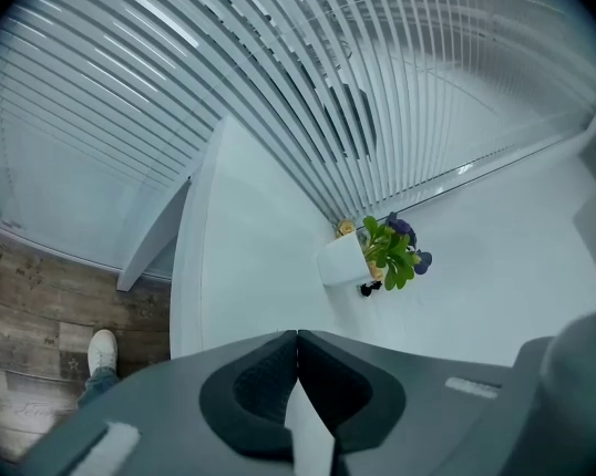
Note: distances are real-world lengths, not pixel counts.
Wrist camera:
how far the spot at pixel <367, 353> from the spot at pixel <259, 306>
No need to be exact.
8 centimetres
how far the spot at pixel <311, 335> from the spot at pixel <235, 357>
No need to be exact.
5 centimetres
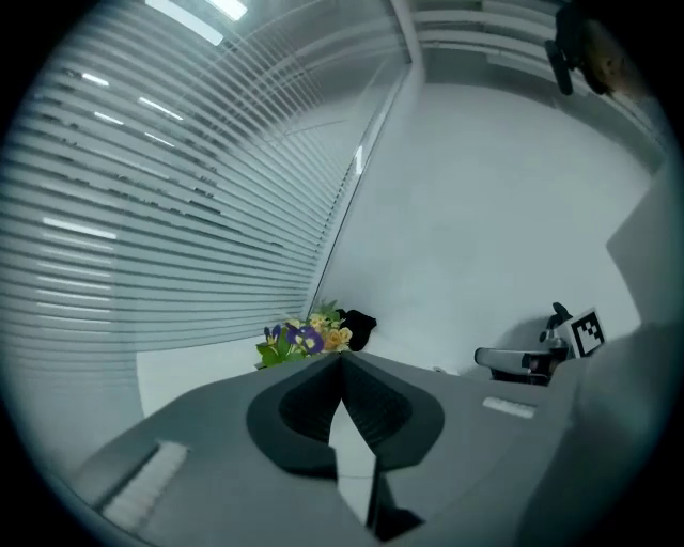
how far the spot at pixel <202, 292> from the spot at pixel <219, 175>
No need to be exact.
24 centimetres
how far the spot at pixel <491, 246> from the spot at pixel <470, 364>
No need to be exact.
53 centimetres
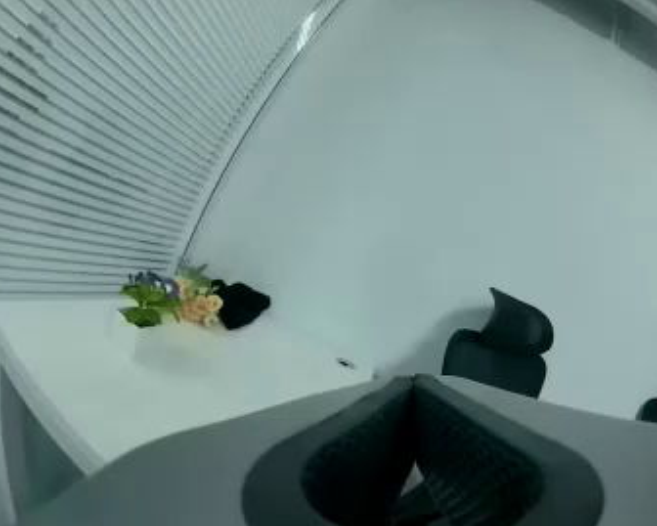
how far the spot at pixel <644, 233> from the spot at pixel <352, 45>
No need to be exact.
152 centimetres
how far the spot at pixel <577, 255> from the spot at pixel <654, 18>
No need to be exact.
147 centimetres
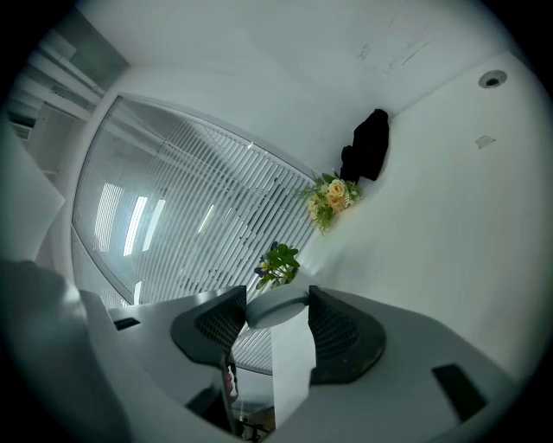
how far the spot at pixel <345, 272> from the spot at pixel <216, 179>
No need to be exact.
53 centimetres
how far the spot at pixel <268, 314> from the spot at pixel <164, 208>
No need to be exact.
63 centimetres
